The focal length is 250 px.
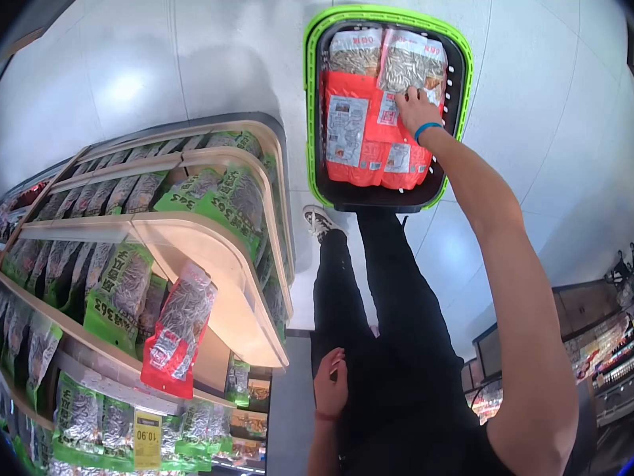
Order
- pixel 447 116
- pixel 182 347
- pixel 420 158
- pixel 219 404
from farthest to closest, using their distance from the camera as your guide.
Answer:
pixel 219 404
pixel 420 158
pixel 447 116
pixel 182 347

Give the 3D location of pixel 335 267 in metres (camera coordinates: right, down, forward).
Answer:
(0.071, 0.114, 0.952)

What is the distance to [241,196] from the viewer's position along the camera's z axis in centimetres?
55.6

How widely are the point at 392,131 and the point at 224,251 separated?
0.479 m

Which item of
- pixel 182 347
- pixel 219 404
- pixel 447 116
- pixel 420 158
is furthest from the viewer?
pixel 219 404

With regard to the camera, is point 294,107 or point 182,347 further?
point 294,107

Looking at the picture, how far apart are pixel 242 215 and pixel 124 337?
15.51 inches

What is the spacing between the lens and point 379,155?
59.2cm

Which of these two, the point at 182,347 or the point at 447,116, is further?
the point at 447,116

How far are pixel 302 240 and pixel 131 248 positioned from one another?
1.042 m

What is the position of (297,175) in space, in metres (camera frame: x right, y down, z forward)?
(-0.097, -0.304, 1.158)

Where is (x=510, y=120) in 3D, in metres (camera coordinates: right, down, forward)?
(0.848, -0.529, 0.733)

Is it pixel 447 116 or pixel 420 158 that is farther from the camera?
pixel 420 158

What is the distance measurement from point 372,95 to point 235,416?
2613 mm

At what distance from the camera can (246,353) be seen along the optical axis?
1.020 metres

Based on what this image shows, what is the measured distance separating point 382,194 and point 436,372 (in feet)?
1.603

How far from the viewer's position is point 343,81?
1.681ft

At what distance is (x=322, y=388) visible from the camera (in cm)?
42.0

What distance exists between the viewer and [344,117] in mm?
560

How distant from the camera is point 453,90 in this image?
43.7cm

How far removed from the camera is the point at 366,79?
48.1 cm

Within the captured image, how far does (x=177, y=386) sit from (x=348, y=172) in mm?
671

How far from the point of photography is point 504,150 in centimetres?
84.2
